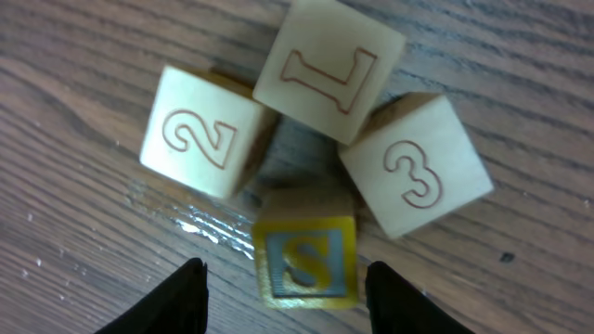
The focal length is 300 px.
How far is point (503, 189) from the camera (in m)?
0.107
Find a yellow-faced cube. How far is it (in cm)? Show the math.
Position in the image: (303, 227)
Edge pixels: (256, 250), (355, 247)
Apparent span = sqrt((355 - 256)^2 + (250 - 247)^2) = 99 px
Actual span: about 2.9 cm
Distance from the camera = focal length * actual span / apparent span = 300 * 2.9 / 99 = 8.8 cm
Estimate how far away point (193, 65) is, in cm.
10.9
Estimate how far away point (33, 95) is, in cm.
11.9
